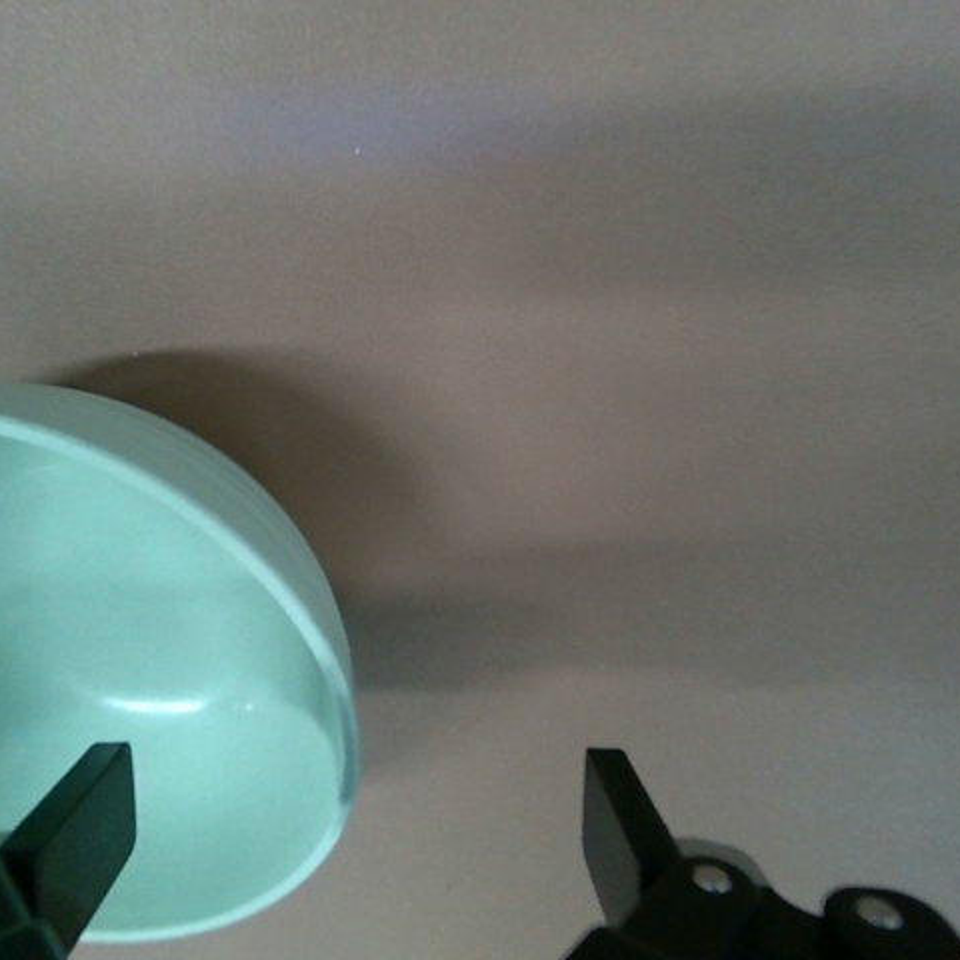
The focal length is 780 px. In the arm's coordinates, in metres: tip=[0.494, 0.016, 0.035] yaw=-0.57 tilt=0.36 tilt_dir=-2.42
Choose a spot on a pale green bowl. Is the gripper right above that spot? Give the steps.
Pale green bowl: pixel (23, 575)
Spot straight below the gripper: (366, 764)
Gap right in the image ≈ -0.094 m
Gap up in the image ≈ 0.018 m
Image right, in the arm's axes = (cos(yaw), sin(yaw)) = (cos(-0.57), sin(-0.57)) = (0.842, -0.540)
Image up, in the arm's axes = (-sin(yaw), cos(yaw)) = (0.540, 0.842)
Move = gap right × image right + gap up × image up = -0.094 × (0.842, -0.540) + 0.018 × (0.540, 0.842) = (-0.069, 0.066) m
Target = tip + move = (0.494, 0.016) + (-0.069, 0.066) = (0.425, 0.082) m
Distance to move = √((-0.069)² + 0.066²) = 0.095 m
Lined up (within 0.02 m)? 0.095 ≥ 0.02, so no
